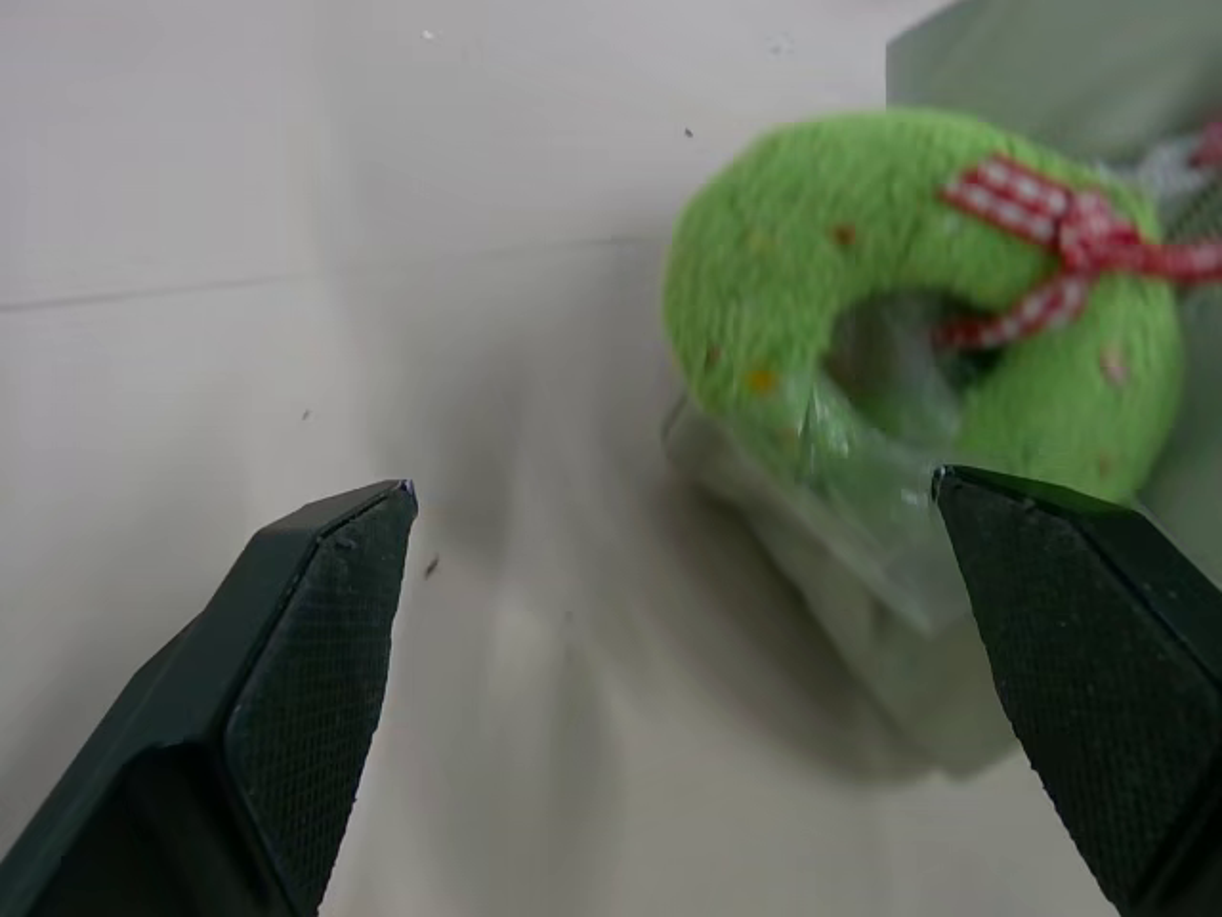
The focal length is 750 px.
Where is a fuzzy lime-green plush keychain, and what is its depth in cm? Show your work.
Position in the image: (842, 211)
Edge pixels: (668, 267), (1177, 322)
Apparent span = √((1177 − 668)² + (322 − 267)²) = 512 px
Actual span ≈ 8.0 cm
Distance = focal length × actual span ÷ apparent span = 750 × 8.0 ÷ 512 = 11.7 cm
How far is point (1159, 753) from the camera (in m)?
0.061
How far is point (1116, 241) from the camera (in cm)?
11.5
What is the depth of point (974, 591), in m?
0.092
